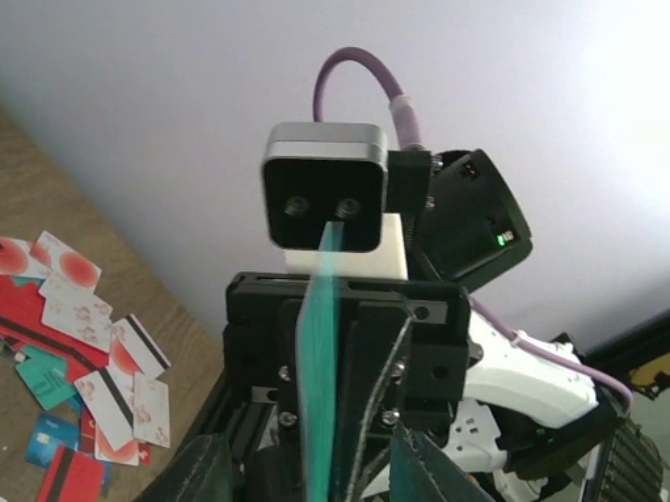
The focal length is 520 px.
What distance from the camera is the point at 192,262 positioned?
31.43 inches

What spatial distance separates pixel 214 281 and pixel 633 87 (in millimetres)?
628

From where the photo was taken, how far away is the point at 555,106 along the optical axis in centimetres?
67.3

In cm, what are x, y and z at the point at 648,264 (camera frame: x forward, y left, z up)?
(72.6, -43.2, -1.9)

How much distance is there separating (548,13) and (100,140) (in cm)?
62.7

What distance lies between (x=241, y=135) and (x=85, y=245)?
0.260 m

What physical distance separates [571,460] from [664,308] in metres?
0.371

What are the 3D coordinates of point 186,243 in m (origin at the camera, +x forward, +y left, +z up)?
(0.788, 0.230, 0.012)

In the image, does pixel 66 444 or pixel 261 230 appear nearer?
pixel 66 444

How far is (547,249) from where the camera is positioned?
73.4 cm

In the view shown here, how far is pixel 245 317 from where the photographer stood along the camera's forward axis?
0.207 metres

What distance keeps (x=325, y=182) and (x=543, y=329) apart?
26.99 inches

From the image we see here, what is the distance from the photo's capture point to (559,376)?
16.80 inches

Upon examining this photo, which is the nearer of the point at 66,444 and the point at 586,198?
the point at 66,444

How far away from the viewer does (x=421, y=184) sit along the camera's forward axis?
0.186 m

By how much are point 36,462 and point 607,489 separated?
27.74 inches

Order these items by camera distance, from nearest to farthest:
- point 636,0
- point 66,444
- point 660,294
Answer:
1. point 66,444
2. point 636,0
3. point 660,294

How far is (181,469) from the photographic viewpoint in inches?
2.86

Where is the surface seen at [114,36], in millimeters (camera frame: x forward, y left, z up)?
(703, 304, 297)

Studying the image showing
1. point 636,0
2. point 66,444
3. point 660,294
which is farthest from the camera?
point 660,294

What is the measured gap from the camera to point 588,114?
671 millimetres

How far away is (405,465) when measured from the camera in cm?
8.3
